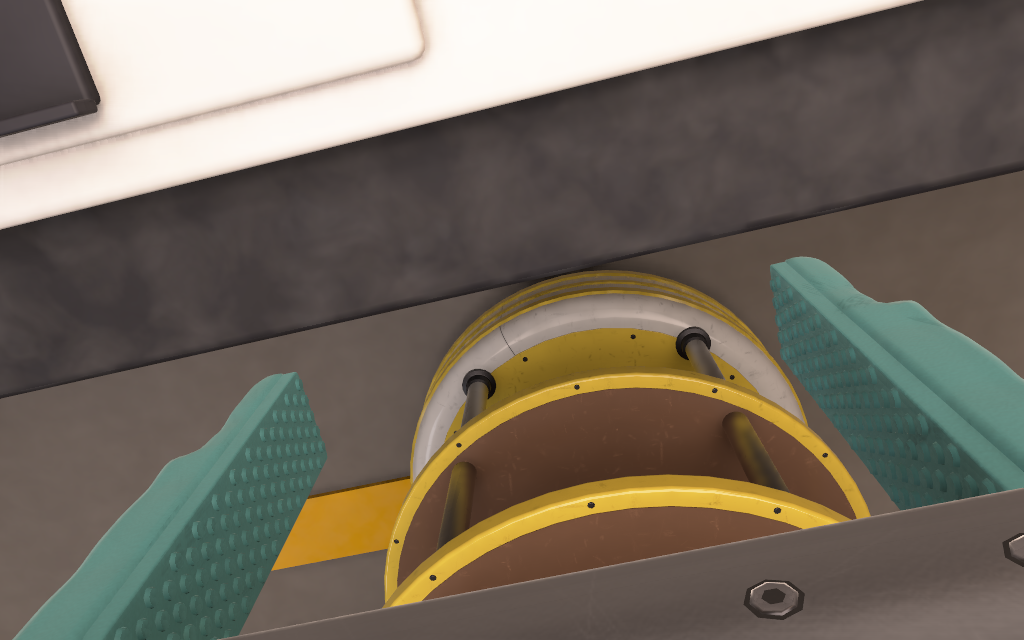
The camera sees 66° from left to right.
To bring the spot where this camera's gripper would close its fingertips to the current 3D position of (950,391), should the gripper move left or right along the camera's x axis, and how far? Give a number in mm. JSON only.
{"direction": "right", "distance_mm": 53}

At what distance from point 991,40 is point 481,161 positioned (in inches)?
12.40

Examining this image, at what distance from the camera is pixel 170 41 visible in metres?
0.436

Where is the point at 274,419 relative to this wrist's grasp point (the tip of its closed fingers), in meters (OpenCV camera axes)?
(-0.057, 0.011, -0.017)

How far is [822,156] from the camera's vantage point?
0.498 meters

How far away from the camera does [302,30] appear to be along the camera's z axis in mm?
431

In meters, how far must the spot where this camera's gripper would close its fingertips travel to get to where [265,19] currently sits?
0.332

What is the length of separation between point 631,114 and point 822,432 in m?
1.007

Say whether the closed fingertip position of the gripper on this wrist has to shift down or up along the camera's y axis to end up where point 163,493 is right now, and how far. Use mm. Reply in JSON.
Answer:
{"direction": "down", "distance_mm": 20}

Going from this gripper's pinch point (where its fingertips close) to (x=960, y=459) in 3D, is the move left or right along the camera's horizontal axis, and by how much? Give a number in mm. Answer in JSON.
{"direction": "right", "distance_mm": 49}

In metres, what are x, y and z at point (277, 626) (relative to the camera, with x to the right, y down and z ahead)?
(-0.447, 0.585, 1.506)

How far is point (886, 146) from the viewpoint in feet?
1.622

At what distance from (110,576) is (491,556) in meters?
0.548

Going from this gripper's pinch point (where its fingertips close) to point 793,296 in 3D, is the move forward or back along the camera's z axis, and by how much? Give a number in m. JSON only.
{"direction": "back", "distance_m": 0.025}

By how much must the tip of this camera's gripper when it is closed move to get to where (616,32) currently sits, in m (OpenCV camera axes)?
(0.052, -0.171, 0.254)

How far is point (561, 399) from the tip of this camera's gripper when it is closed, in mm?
665

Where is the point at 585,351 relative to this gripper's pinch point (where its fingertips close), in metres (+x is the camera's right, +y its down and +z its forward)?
(0.095, 0.033, 0.899)

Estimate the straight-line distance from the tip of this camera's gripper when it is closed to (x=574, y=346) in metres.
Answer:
0.901

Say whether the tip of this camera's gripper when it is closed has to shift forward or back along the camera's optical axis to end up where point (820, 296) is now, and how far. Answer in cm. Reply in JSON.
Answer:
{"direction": "back", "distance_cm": 3.4}

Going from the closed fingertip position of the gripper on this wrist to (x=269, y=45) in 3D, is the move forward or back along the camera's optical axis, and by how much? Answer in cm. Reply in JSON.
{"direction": "forward", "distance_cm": 24.9}
